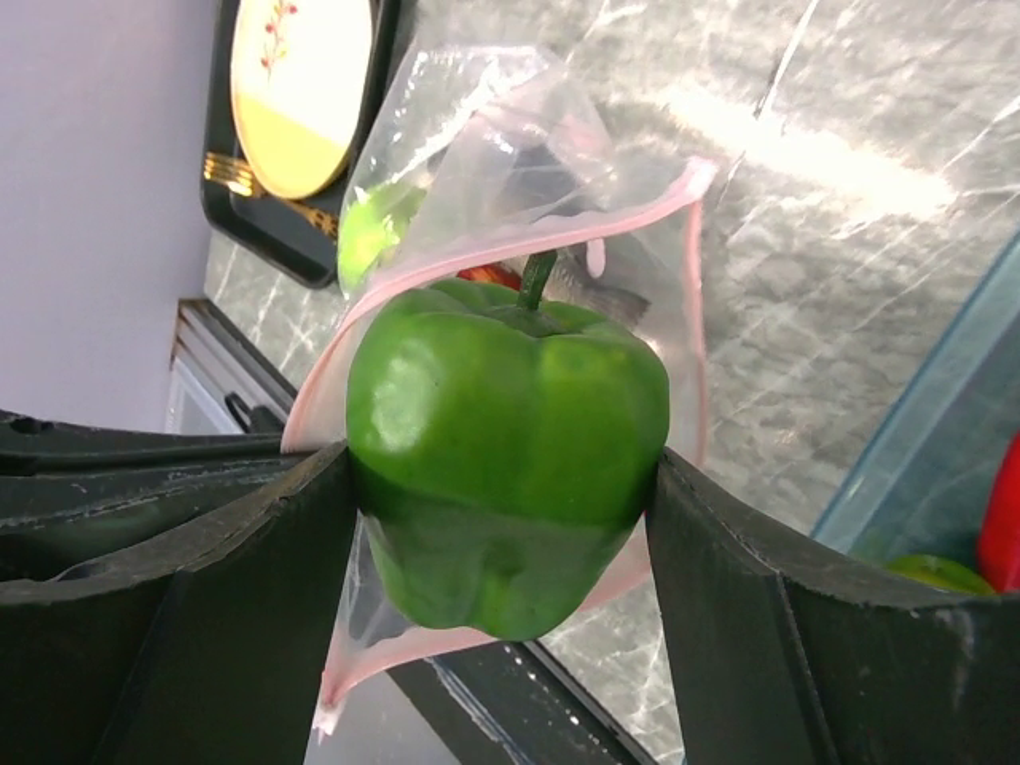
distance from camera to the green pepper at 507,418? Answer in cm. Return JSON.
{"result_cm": 12.2}
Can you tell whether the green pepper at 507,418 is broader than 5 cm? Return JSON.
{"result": true}
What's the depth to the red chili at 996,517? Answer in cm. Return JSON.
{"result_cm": 23.2}
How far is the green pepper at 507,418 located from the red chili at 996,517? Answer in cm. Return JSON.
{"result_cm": 21.6}
